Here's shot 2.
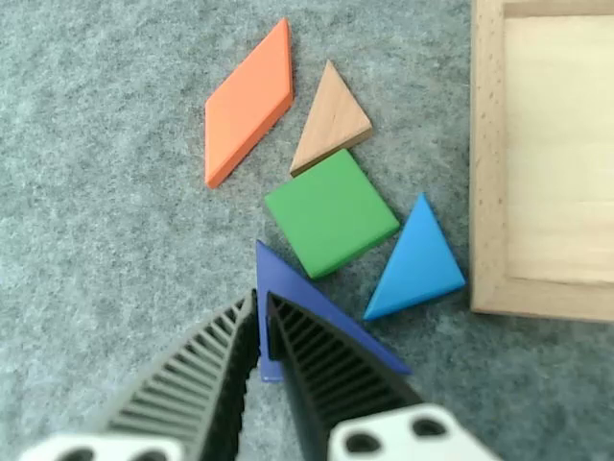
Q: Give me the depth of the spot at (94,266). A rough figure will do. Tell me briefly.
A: Looks like 7 inches.
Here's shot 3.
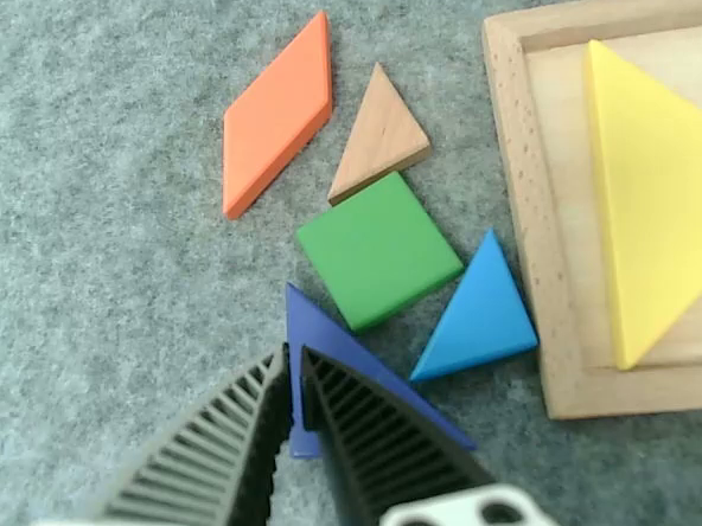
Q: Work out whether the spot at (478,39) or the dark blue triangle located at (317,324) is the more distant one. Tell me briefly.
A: It would be the spot at (478,39).
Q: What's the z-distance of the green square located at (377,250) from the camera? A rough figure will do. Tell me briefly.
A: Close to 6 inches.
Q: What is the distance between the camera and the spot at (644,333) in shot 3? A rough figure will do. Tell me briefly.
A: I'd estimate 5 inches.
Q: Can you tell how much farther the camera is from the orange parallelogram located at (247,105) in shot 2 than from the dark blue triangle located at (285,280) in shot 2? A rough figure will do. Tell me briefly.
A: 1 inch.
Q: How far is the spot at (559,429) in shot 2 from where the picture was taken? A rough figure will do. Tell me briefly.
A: Around 5 inches.
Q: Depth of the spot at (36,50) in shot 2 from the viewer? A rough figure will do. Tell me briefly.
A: It's about 8 inches away.
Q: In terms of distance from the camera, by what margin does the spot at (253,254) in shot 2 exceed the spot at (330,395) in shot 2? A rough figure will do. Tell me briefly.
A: 3 inches.
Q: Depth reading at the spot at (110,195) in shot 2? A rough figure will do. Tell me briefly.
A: I'd estimate 7 inches.
